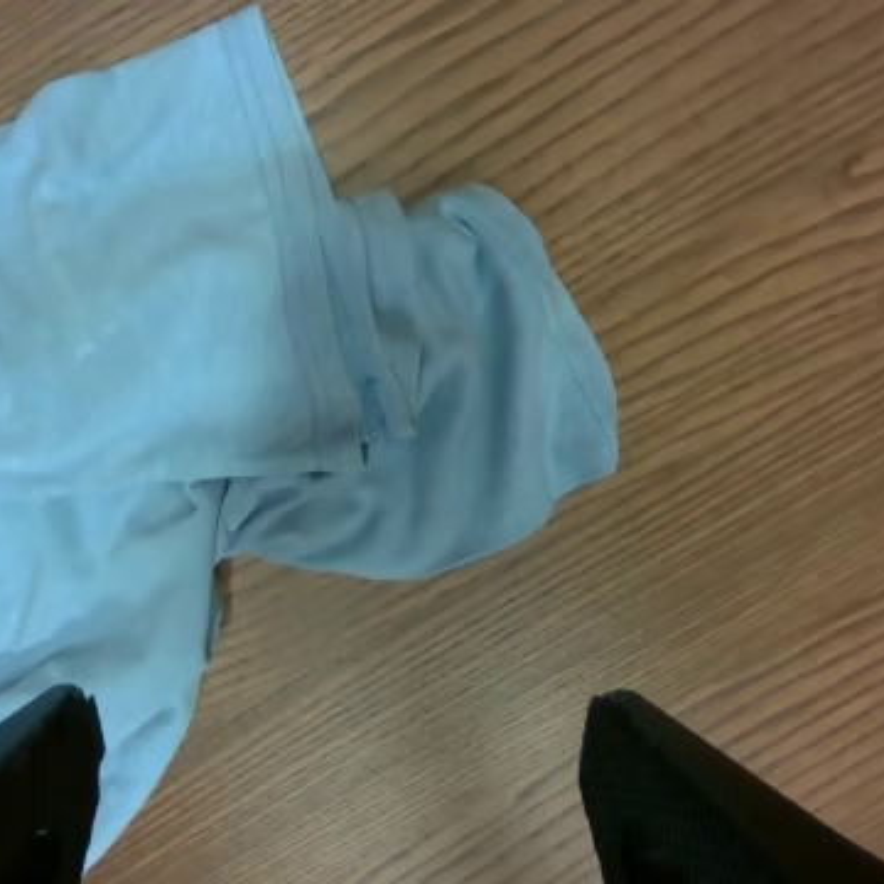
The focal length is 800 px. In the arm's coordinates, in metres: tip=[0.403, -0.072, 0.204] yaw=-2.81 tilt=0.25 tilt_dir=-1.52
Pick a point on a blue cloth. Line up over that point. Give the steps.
Blue cloth: pixel (69, 367)
Spot straight below the gripper: (303, 425)
Gap right in the image ~ -0.086 m
Gap up in the image ~ 0.021 m
Image right, in the arm's axes = (cos(yaw), sin(yaw)) = (cos(-2.81), sin(-2.81)) = (-0.946, -0.326)
Image up, in the arm's axes = (-sin(yaw), cos(yaw)) = (0.326, -0.946)
Move = gap right * image right + gap up * image up = -0.086 * (-0.946, -0.326) + 0.021 * (0.326, -0.946) = (0.088, 0.008) m
New position = tip + move = (0.403, -0.072) + (0.088, 0.008) = (0.491, -0.064) m
Distance to move = sqrt(0.088**2 + 0.008**2) = 0.088 m
Lined up before the move (within 0.02 m)? 0.088 >= 0.02, so no
